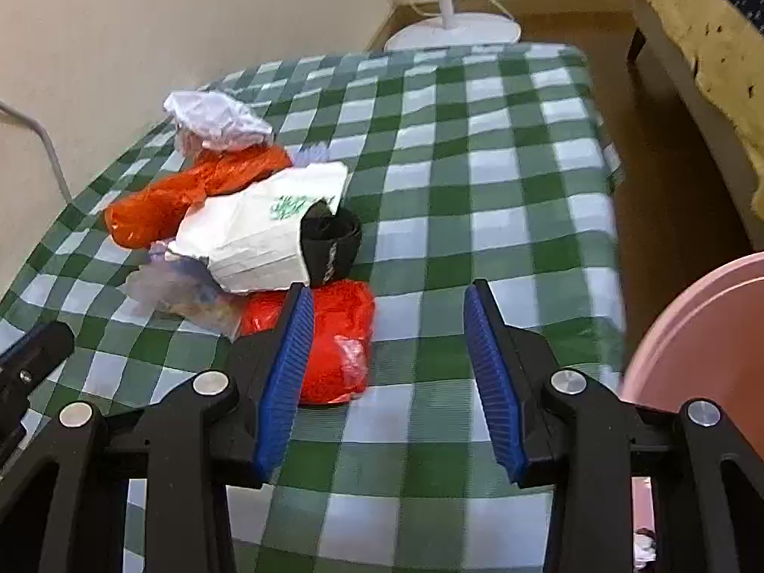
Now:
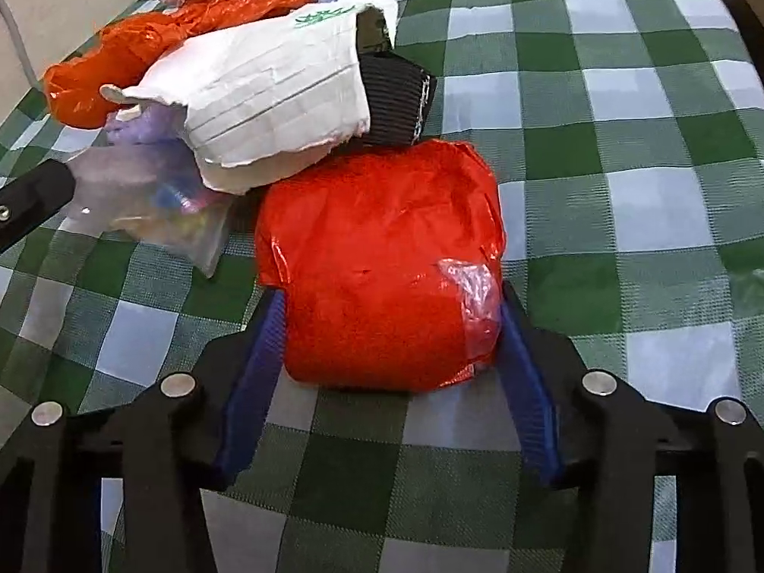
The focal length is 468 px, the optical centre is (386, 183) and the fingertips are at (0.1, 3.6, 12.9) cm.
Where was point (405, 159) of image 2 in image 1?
[328, 289]
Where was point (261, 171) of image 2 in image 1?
[254, 291]
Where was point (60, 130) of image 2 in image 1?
[101, 242]
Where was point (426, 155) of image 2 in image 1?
[339, 288]
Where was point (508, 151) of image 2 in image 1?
[414, 272]
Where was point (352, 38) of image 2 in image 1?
[299, 237]
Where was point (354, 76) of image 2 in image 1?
[300, 260]
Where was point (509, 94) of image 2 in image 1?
[420, 233]
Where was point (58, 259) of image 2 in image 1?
[113, 339]
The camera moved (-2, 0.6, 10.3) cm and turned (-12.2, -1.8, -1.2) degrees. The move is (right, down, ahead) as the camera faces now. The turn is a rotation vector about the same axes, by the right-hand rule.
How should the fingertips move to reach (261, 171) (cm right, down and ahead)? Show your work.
In image 1: (254, 291)
Lens distortion: too large to triangulate
Depth ≈ 13.5 cm
Right of the camera = (x − centre x) × depth ÷ focal length = (261 − 386) × 13.5 ÷ 468 = -3.6 cm
Down from the camera = (y − centre y) × depth ÷ focal length = (171 − 183) × 13.5 ÷ 468 = -0.3 cm
From the fingertips = (right, down, depth) − fingertips = (-3.6, -0.3, 13.5) − (0.1, 3.6, 12.9) = (-3.7, -3.9, 0.6) cm
Would the fingertips close on that exact spot? no
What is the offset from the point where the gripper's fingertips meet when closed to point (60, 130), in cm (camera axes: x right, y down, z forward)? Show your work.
In image 1: (101, 242)
Lens distortion: too large to triangulate
Depth ≈ 25.3 cm
Right of the camera ≈ -21.6 cm
Down from the camera ≈ -3.5 cm
From the fingertips = (right, down, depth) − fingertips = (-21.6, -3.5, 25.3) − (0.1, 3.6, 12.9) = (-21.7, -7.1, 12.4) cm
Would the fingertips close on that exact spot? no
